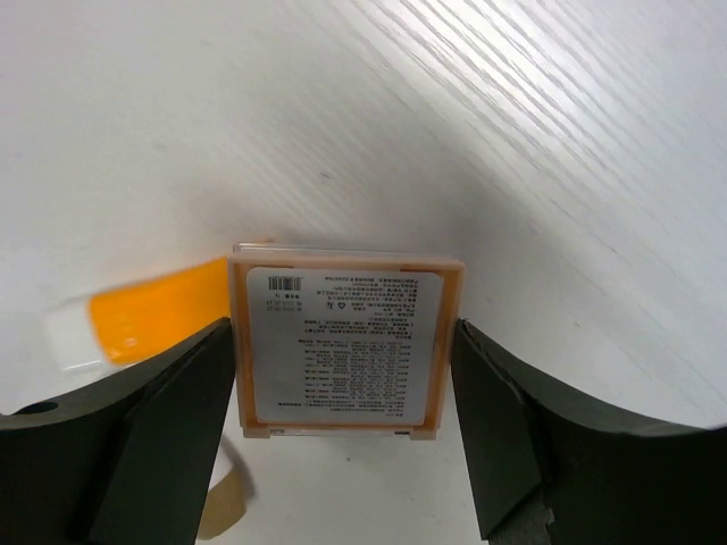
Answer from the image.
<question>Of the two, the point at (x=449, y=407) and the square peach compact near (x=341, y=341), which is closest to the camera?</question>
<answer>The square peach compact near (x=341, y=341) is closer to the camera.</answer>
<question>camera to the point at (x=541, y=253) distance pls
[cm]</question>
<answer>17.4 centimetres.</answer>
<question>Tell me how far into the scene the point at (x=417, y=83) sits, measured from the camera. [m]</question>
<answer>Its depth is about 0.161 metres.</answer>
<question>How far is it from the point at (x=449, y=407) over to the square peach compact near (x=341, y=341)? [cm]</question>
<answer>It's about 8.4 centimetres.</answer>
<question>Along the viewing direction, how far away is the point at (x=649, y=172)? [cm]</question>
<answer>Its depth is about 15.8 centimetres.</answer>
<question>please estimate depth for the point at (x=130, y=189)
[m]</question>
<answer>About 0.196 metres from the camera.</answer>
